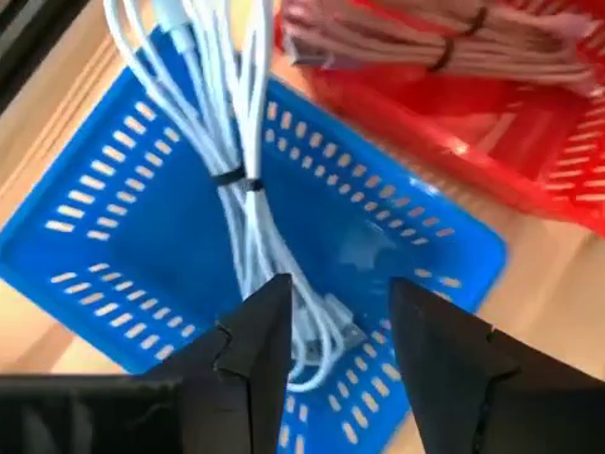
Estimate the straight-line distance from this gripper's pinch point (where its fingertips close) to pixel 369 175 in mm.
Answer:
63

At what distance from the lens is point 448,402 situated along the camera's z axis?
7.2 centimetres

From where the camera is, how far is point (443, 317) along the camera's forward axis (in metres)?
0.079

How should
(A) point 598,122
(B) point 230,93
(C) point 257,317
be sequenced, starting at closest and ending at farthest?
(C) point 257,317
(B) point 230,93
(A) point 598,122

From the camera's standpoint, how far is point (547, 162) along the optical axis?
198mm

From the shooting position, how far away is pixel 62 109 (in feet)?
0.661

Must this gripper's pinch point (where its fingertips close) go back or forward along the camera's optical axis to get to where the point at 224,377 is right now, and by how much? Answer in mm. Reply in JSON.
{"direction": "back", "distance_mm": 52}

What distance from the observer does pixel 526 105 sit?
200 mm

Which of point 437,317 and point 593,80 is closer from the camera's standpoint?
point 437,317

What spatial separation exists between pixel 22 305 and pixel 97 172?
90 millimetres

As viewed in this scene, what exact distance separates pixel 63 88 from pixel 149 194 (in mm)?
73

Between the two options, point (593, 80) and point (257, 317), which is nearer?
point (257, 317)

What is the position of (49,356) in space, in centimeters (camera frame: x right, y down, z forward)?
(-12.1, 6.2, 19.4)

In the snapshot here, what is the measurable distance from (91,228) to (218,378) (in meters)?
0.139

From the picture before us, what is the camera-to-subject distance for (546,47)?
175 millimetres

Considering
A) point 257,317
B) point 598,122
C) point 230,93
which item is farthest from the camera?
point 598,122

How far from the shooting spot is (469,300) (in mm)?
145

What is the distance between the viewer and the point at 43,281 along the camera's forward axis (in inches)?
5.72

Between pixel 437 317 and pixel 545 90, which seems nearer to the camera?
pixel 437 317

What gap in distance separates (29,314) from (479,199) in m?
0.225

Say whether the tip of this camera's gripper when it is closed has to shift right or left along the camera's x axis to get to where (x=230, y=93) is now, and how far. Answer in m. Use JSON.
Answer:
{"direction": "left", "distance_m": 0.036}

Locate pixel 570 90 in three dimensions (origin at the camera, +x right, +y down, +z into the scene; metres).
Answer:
(0.128, -0.065, 0.192)

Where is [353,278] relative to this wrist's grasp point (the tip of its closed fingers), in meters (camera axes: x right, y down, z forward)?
(0.013, 0.004, 0.084)

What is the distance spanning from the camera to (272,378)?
2.96 inches

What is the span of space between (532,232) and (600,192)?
0.039 metres

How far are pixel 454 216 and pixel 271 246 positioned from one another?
0.068 metres

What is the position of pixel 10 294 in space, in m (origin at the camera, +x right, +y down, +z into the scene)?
(-0.141, 0.033, 0.196)
